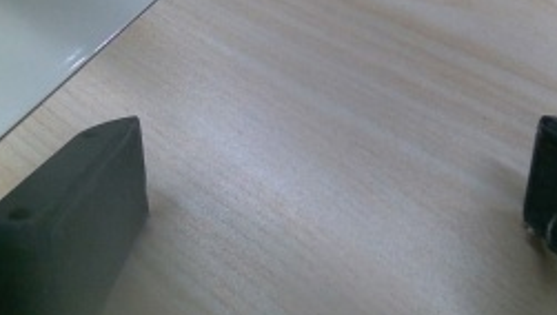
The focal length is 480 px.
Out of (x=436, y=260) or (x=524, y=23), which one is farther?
(x=524, y=23)

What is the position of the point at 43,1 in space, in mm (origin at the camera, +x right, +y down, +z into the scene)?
(-64, -43, 130)

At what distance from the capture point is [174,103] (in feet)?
0.381

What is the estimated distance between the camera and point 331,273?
99 millimetres

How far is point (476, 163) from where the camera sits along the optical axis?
10.8 centimetres

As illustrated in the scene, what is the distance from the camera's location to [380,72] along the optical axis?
118mm

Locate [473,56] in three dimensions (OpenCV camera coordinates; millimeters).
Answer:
(50, -26, 119)

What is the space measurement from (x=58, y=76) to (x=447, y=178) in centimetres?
9.6

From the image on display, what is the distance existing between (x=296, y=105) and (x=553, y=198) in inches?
2.27

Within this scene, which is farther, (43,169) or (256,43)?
(256,43)

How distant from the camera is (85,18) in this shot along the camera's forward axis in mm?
127

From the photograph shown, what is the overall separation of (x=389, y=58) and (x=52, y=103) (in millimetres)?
84

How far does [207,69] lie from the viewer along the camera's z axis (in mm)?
120

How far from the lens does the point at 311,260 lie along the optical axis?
100 millimetres

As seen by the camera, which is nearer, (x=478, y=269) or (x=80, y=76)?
(x=478, y=269)

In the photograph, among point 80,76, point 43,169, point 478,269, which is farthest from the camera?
point 80,76

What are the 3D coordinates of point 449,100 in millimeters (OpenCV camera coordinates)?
(41, -14, 114)

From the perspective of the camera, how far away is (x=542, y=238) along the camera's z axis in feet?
0.308

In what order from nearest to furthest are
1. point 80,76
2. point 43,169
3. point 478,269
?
point 43,169 → point 478,269 → point 80,76

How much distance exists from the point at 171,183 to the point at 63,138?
29 mm

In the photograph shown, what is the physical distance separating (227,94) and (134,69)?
0.025 m

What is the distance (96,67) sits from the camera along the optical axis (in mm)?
121

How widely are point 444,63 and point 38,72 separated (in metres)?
0.102
